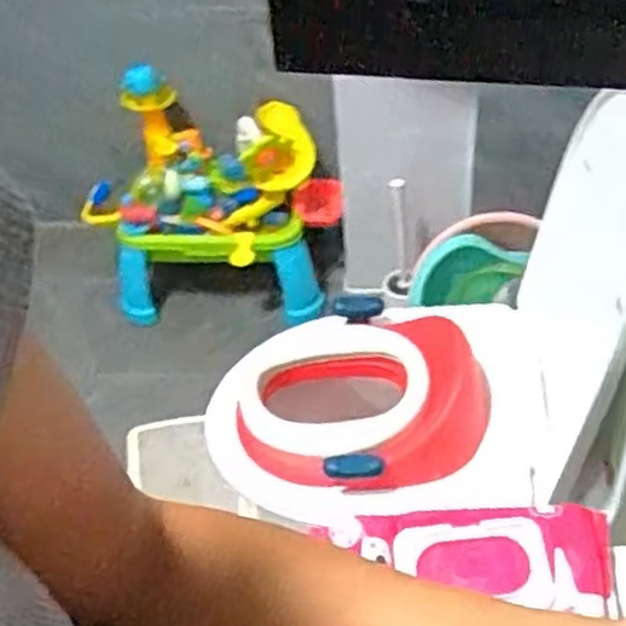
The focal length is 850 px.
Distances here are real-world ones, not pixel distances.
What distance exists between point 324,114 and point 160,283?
1.748 ft

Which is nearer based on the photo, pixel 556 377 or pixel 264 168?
pixel 556 377

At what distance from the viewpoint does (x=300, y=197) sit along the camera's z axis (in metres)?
1.66

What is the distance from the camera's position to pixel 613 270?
102.8cm

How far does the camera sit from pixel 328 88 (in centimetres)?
159.8

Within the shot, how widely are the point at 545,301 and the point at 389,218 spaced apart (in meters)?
0.58

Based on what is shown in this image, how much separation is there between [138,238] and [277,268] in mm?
289

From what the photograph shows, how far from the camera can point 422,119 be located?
4.992 ft

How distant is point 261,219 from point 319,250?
0.14 m

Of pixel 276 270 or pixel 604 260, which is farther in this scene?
pixel 276 270

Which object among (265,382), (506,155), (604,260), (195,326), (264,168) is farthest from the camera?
(195,326)

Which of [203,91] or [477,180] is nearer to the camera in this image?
[477,180]

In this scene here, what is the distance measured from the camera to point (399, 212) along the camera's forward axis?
1643mm

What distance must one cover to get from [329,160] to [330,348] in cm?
63.7

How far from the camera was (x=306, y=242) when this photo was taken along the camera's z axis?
1768 millimetres

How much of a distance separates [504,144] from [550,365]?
489 millimetres

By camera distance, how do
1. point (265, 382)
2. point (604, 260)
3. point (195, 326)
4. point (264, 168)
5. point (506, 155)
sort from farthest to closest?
point (195, 326) → point (264, 168) → point (506, 155) → point (265, 382) → point (604, 260)

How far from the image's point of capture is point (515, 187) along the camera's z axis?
4.884 ft

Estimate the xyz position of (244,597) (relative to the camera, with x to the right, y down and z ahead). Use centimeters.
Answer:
(-2.5, 11.1, 33.7)

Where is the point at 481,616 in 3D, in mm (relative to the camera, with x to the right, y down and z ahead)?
(67, 121, 332)

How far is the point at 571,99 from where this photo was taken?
130.6cm

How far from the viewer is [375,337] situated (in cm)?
113.3

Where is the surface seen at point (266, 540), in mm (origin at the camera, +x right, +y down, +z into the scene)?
(-19, 97, 368)
